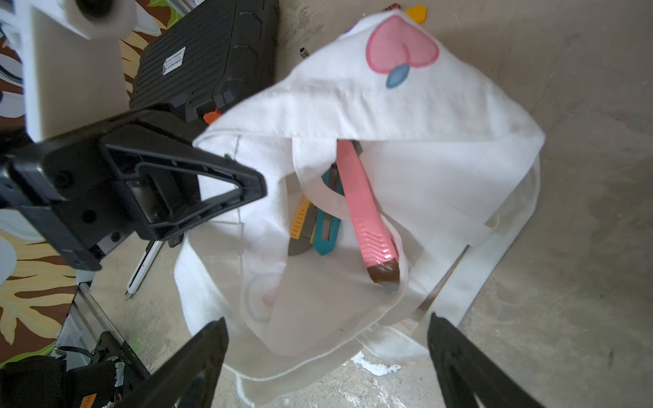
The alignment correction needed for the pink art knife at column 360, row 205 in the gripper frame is 3.5 centimetres right and 2.2 centimetres down.
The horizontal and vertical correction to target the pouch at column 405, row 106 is 3.7 centimetres right and 7.8 centimetres up.
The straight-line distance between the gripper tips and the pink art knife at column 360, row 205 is 16.0 centimetres.
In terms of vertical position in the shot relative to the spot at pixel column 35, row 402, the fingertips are further up.
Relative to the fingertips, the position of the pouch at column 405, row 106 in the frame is higher.
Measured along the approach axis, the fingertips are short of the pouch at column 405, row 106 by 5.3 centimetres.
